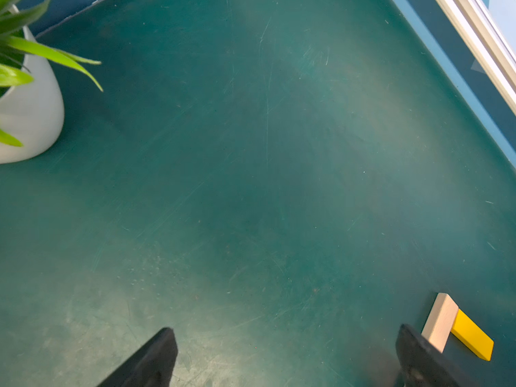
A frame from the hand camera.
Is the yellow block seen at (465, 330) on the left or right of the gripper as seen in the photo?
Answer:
right
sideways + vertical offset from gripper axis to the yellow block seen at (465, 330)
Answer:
right by 24.8 centimetres; down by 21.8 centimetres
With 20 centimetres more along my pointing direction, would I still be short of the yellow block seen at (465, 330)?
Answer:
no
